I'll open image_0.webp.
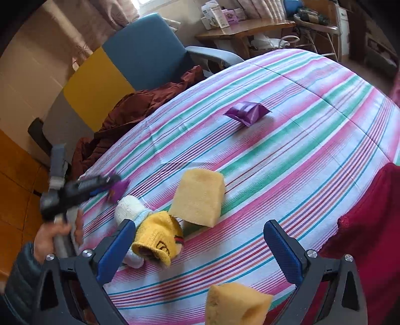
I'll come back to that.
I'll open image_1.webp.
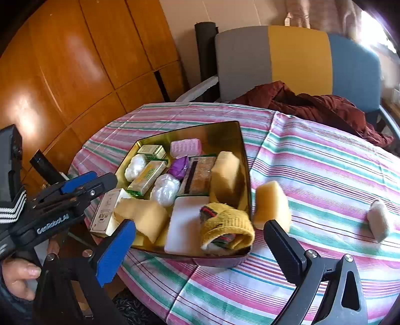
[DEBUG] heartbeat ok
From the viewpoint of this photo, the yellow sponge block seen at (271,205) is 15.7 cm away.
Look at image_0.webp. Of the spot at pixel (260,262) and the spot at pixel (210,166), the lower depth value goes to the spot at pixel (260,262).
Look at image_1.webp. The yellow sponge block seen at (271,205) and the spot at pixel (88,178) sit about 24.1 cm from each other.
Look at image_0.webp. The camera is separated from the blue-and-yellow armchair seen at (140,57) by 61.4 cm.
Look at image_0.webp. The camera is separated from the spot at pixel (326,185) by 14.1 cm.
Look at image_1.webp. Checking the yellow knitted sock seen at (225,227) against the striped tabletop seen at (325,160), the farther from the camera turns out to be the striped tabletop.
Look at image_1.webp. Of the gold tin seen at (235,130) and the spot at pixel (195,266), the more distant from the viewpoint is the gold tin seen at (235,130).
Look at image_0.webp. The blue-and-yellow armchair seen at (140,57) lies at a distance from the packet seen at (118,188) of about 76.1 cm.
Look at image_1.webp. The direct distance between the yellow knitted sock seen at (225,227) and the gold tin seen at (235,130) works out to 24.0 cm.
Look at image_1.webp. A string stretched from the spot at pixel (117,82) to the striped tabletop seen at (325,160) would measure 115.3 cm.
